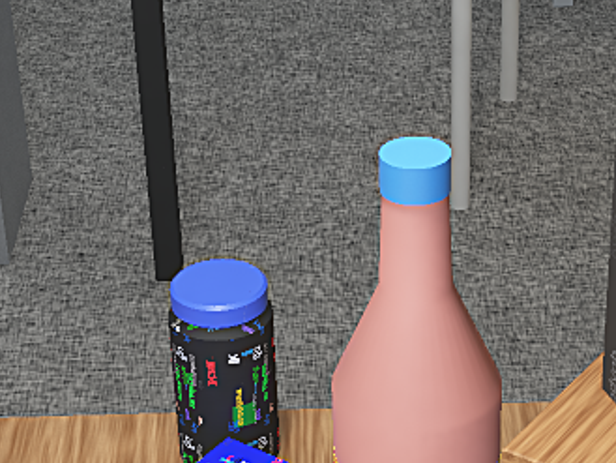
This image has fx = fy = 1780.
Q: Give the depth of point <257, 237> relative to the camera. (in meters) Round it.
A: approx. 2.6 m
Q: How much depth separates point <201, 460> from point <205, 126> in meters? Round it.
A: approx. 1.9 m
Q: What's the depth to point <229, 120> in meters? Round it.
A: approx. 2.9 m
